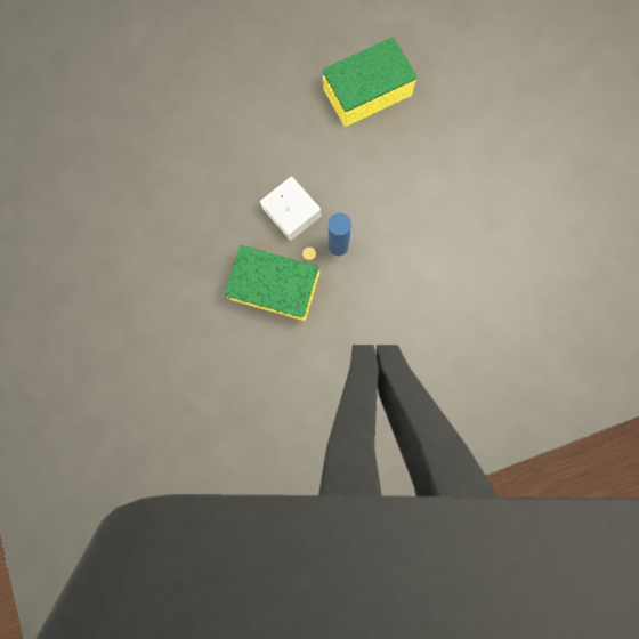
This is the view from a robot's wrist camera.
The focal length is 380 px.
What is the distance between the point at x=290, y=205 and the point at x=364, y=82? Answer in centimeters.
20.2
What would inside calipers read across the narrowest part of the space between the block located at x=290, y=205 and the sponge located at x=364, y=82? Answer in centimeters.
11.7
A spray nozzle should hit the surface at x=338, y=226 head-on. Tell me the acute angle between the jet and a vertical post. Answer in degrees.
1
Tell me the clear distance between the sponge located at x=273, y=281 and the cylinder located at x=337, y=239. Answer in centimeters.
3.2
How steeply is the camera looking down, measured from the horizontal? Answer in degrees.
81
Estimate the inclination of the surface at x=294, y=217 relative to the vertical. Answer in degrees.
89
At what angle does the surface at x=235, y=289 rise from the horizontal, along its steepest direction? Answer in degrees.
0
